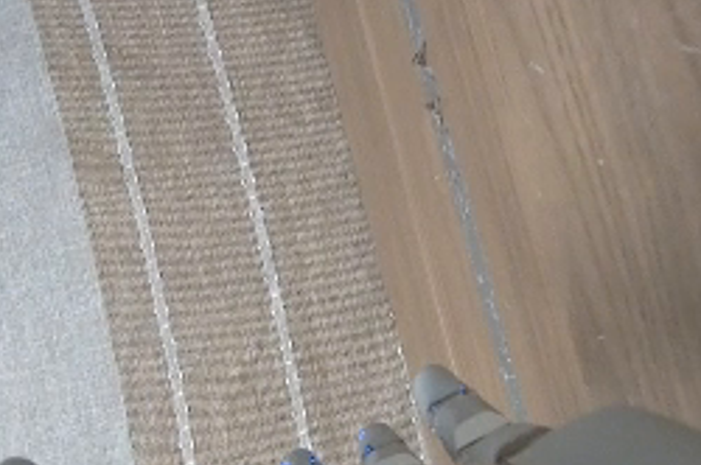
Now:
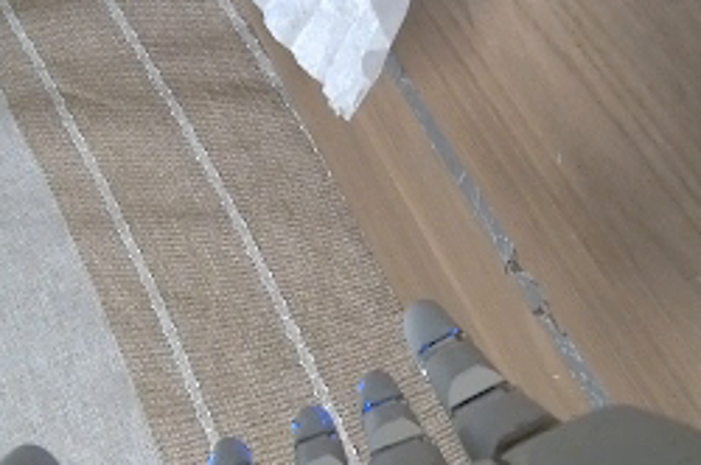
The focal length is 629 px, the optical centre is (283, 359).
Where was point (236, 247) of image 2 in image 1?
[190, 17]
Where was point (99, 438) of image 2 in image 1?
[26, 183]
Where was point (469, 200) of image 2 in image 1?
out of view
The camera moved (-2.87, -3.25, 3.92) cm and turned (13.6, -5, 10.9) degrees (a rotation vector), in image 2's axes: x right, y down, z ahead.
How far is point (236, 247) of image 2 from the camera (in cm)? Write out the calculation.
Match in image 1: (190, 17)
Lens distortion: small, but non-square pixels can throw off triangulation
Estimated depth ≈ 62.4 cm
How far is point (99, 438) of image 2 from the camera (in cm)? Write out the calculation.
Match in image 1: (26, 183)
Lens distortion: small, but non-square pixels can throw off triangulation
Estimated depth ≈ 59.9 cm
